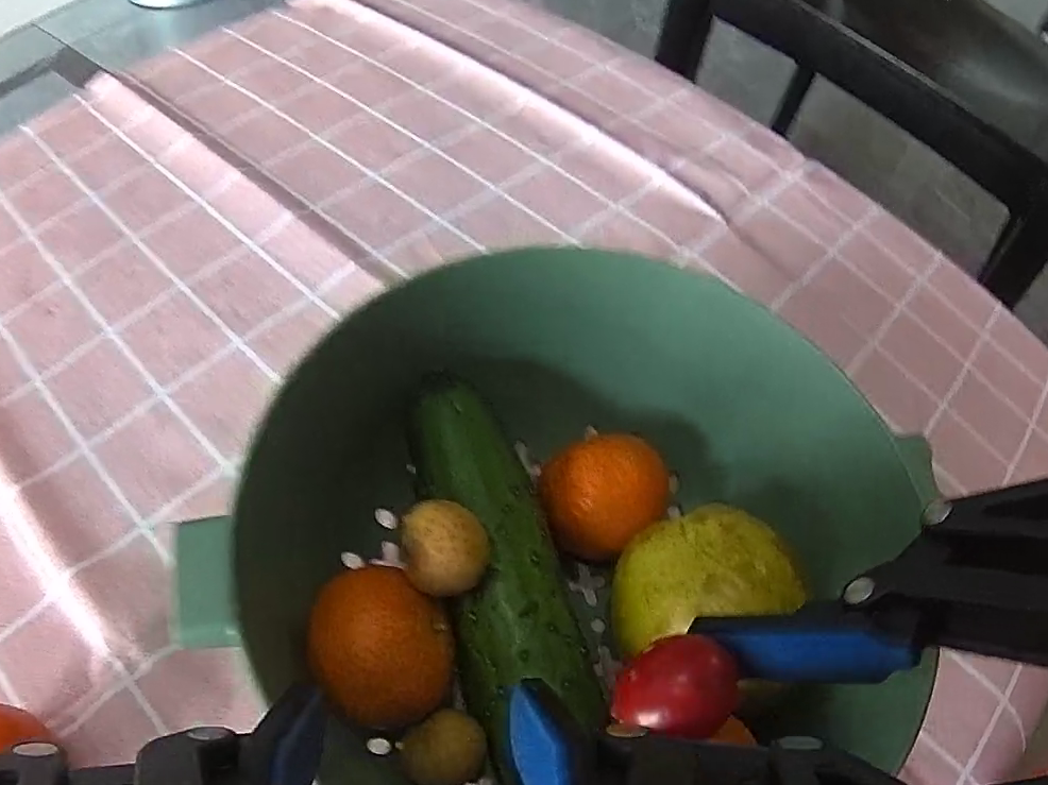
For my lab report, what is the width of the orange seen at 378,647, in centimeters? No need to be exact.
4 cm

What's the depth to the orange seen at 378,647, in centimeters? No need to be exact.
21 cm

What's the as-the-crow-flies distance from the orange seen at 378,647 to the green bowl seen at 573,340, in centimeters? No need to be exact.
13 cm

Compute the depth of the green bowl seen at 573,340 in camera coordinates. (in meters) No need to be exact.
0.26 m

